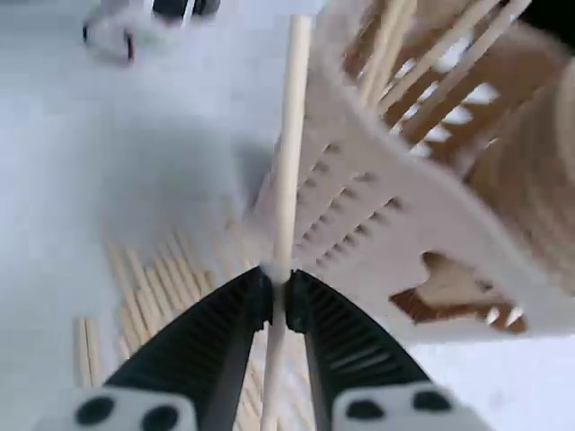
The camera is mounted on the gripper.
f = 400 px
Question: Find the depth of the single wooden chopstick at 290,153. Report lengths in cm. Roughly is fine.
Answer: ~12 centimeters

Question: Who's closer to the camera, the surface at 19,221 or the surface at 218,380?
Answer: the surface at 218,380

Question: Estimate depth: the surface at 501,370. Report lengths in cm. Roughly is fine.
Answer: ~29 centimeters

Question: farther from camera: the surface at 40,224 than the surface at 191,60? Answer yes or no.
Answer: no

Question: Judge whether the surface at 287,259 lies more than 27 centimeters away from the camera. Answer yes or no.
Answer: no

